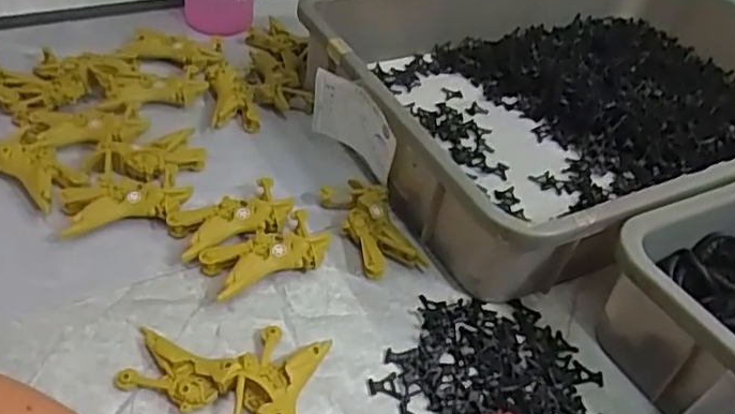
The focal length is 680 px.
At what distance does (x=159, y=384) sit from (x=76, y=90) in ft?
1.14

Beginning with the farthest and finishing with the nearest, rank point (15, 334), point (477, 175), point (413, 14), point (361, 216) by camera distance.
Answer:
1. point (413, 14)
2. point (477, 175)
3. point (361, 216)
4. point (15, 334)

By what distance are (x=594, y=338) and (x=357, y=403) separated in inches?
7.81

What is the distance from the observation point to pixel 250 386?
17.08 inches

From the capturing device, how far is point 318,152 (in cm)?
64.1

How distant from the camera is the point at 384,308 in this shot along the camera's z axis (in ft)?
1.71

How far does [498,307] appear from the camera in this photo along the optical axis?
0.53 meters

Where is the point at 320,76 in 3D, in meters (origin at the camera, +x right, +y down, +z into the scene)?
(-0.042, -0.114, 0.589)

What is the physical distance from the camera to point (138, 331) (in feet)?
1.52

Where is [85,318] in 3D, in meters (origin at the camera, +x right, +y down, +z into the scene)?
(-0.201, 0.079, 0.466)

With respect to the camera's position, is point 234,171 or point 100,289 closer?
point 100,289

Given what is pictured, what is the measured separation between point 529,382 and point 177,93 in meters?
0.42

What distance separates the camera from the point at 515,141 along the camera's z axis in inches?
27.43

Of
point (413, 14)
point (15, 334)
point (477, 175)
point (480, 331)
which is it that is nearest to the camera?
point (15, 334)

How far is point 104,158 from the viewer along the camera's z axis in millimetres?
577

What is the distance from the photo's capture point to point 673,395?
469 millimetres

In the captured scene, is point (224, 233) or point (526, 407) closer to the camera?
point (526, 407)

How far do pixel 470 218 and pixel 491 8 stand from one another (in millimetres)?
386

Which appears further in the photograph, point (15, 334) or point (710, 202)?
point (710, 202)

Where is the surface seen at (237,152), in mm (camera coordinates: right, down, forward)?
(-122, -51, 625)

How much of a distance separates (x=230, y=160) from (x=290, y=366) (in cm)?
23.3

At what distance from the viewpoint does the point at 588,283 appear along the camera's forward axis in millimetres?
569

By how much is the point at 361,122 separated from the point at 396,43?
190 mm
